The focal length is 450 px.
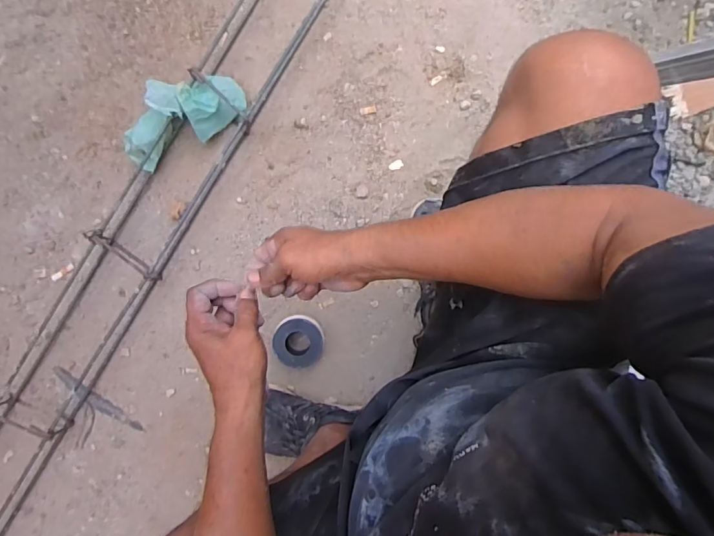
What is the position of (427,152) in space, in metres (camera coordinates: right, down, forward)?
(0.121, -0.201, 0.786)

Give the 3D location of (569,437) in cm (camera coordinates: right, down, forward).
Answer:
(10.9, 8.7, 23.3)

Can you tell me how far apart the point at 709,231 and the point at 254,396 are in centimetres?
39.0

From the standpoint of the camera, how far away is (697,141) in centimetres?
79.9

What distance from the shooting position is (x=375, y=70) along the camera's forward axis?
0.768 m

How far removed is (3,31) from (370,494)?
2.959 feet

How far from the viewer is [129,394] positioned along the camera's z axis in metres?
0.785

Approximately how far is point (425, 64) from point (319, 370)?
557 millimetres

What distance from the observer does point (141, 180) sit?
74.8 cm

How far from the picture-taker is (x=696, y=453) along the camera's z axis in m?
0.172

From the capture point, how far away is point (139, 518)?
2.648 ft

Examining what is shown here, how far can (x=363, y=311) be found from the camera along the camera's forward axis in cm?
80.1

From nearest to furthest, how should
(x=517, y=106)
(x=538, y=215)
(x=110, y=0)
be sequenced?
(x=538, y=215), (x=517, y=106), (x=110, y=0)

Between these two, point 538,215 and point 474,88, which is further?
point 474,88

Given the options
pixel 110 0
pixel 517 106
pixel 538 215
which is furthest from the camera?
pixel 110 0

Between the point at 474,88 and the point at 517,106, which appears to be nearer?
the point at 517,106

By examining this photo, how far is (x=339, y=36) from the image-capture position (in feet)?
2.486

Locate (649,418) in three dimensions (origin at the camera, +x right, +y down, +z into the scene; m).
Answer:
(0.127, 0.065, 0.197)

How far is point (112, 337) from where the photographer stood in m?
0.764

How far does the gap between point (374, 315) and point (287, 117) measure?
370 millimetres

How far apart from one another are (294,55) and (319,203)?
0.245 metres

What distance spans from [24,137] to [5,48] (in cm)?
14.9
